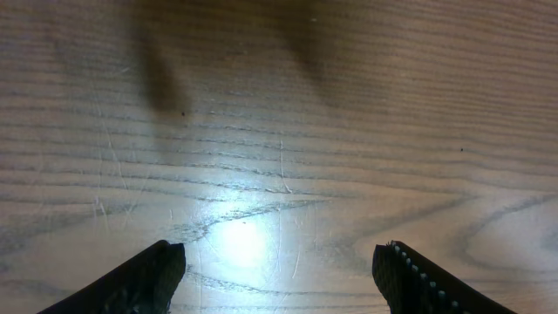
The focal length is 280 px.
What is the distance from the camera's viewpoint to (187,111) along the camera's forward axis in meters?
0.14

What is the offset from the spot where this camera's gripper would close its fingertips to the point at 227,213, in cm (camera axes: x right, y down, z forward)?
(-3.0, -0.2, 6.6)

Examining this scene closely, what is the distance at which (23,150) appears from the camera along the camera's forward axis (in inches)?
5.05

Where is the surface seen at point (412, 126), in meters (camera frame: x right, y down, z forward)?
(0.078, -0.019, 0.168)

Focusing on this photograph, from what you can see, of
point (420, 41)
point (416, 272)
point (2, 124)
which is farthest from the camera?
point (420, 41)

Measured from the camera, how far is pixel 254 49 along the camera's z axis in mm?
134

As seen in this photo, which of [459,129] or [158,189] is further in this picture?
[459,129]

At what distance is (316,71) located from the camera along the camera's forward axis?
14.4 cm

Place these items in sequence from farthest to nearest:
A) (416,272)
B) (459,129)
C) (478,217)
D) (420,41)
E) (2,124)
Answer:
1. (478,217)
2. (459,129)
3. (420,41)
4. (2,124)
5. (416,272)

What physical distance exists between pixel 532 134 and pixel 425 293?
185 mm

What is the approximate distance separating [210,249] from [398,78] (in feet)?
0.47

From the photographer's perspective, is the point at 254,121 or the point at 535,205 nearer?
the point at 254,121

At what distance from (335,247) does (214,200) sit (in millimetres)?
87

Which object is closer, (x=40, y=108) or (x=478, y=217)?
(x=40, y=108)

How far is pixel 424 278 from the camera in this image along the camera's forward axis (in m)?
0.07

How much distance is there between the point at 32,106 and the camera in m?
0.12

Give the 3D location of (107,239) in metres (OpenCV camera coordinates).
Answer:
(-0.094, 0.044, 0.152)

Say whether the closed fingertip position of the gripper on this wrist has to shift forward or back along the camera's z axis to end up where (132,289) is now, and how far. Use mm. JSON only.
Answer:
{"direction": "back", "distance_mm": 25}

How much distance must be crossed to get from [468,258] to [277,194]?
170 millimetres

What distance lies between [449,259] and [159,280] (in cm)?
21.6

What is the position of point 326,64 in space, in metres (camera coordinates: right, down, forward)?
(0.023, -0.048, 0.144)

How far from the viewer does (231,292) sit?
0.600 ft

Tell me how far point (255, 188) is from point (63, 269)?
0.11 meters

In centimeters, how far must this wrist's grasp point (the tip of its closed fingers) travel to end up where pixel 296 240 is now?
8.6

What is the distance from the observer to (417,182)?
0.18 meters

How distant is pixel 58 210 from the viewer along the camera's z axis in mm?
141

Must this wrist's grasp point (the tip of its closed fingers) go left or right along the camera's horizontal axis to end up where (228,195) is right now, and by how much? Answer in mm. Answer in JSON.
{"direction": "left", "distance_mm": 28}
